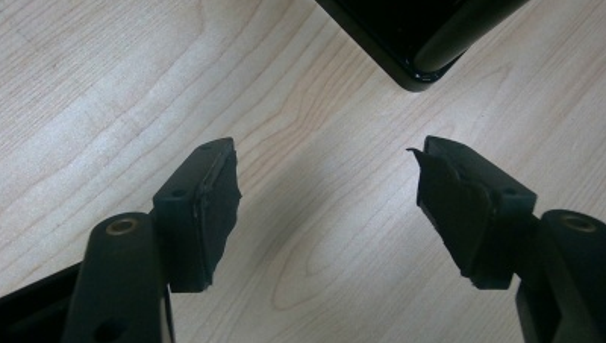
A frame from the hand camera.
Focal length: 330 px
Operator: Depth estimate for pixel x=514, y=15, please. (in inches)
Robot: about 7.1in
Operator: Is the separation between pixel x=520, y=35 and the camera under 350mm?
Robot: yep
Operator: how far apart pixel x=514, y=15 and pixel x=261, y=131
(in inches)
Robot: about 6.1in
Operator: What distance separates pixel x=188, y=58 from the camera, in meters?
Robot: about 0.156m
